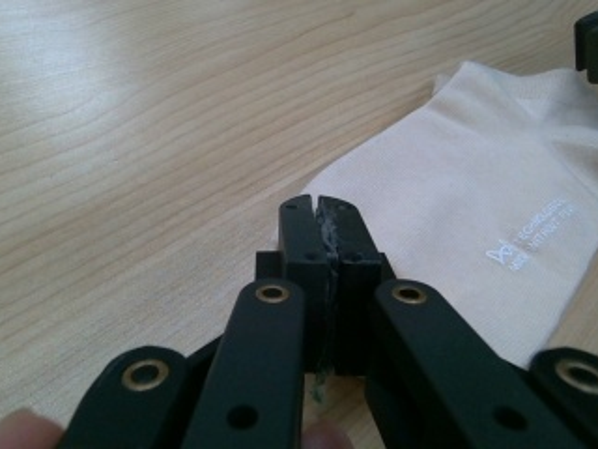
> Need to know how much deeper point (x=133, y=158) is than point (x=120, y=339). (Unit: centimeters) No need to be exact.
4 centimeters
> how far away is point (x=56, y=347) from the camera in this shot
(Unit: centimeters) No need to be exact.
10 centimeters
> Give me the range from the camera to point (x=324, y=143). (Unit: centimeters) No need to be exact.
17 centimeters
> Depth to point (x=322, y=257), please. (Unit: centimeters) No need to be exact.
8 centimeters
> If you measured from the camera, would point (x=133, y=47) or point (x=365, y=408) be closer?
point (x=365, y=408)
